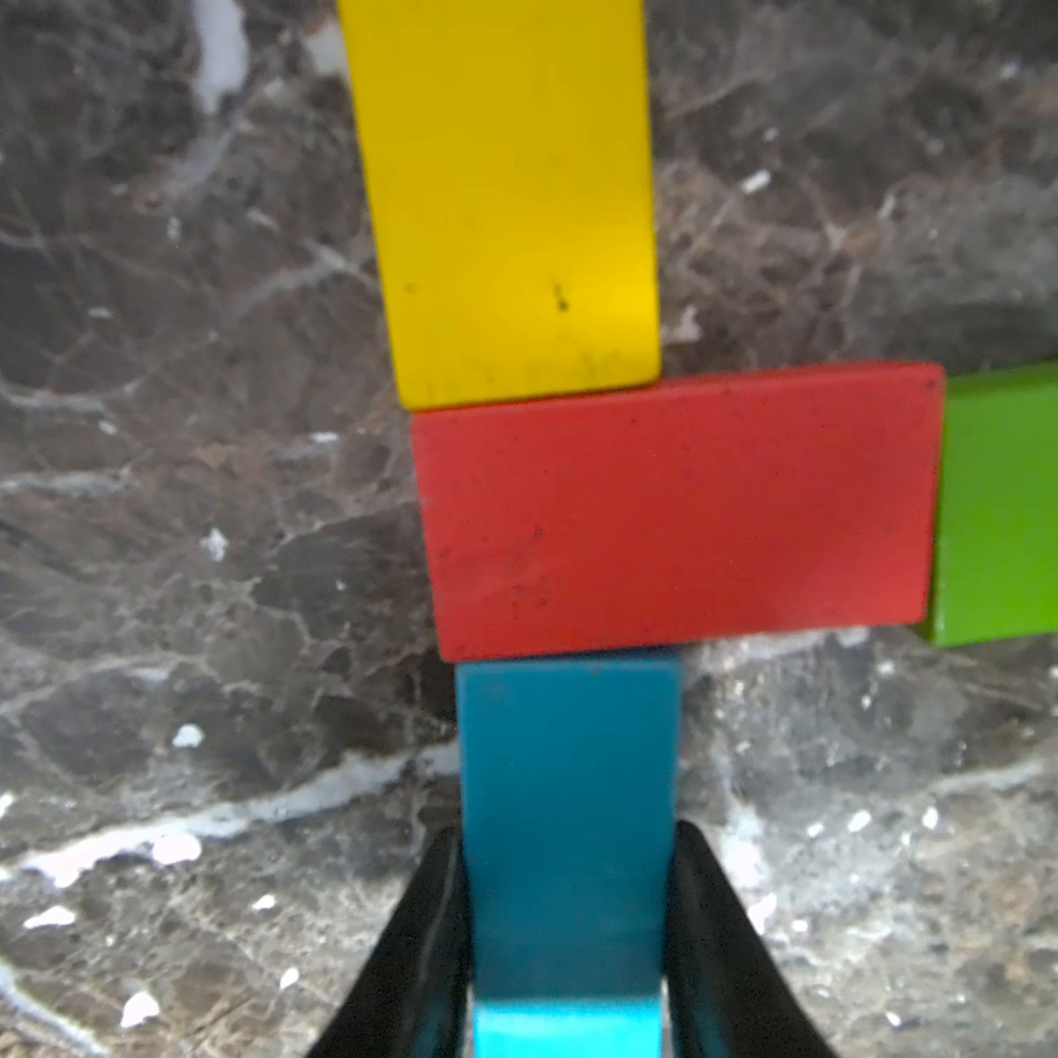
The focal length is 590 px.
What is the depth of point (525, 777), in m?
0.077
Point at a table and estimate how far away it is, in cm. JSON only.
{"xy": [92, 458], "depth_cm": 8.2}
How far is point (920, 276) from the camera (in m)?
0.076
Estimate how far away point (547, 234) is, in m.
0.061
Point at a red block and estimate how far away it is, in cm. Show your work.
Position in the image: (677, 510)
Edges: (425, 534), (937, 487)
Apparent size = √((937 − 425)² + (534 − 487)²) = 514 px
Actual size ≈ 5.9 cm
Distance from the camera = focal length × actual size / apparent size = 590 × 5.9 / 514 = 6.8 cm
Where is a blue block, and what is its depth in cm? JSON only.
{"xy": [569, 761], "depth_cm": 7.7}
